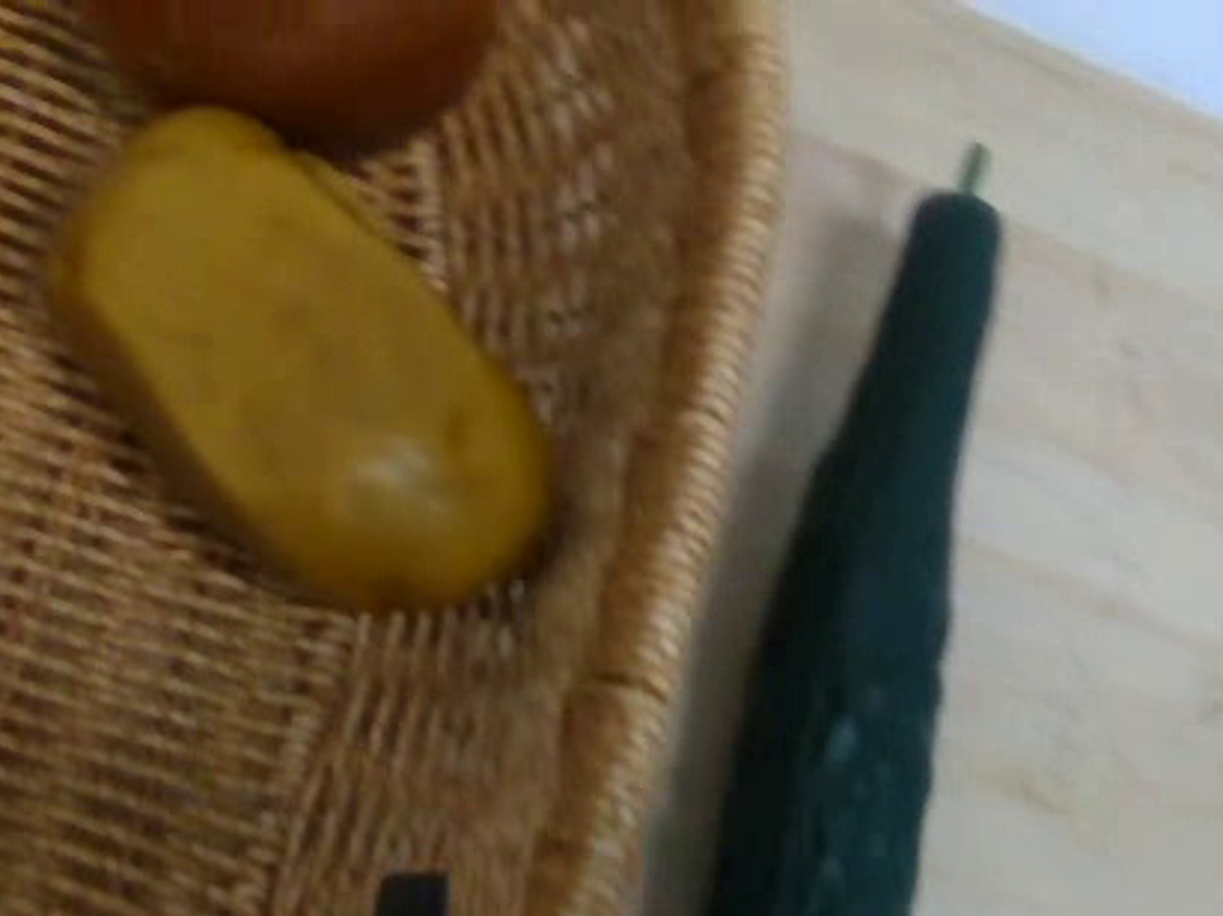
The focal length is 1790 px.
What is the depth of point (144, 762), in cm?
31.5
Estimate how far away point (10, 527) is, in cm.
32.1
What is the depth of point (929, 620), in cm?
32.4
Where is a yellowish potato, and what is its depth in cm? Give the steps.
Pixel: (305, 358)
Edge pixels: (114, 160), (483, 592)
Apparent span = √((483 - 114)² + (592 - 160)²) = 568 px
Actual span ≈ 9.3 cm
Depth = focal length × actual span / apparent span = 1790 × 9.3 / 568 = 29.3 cm
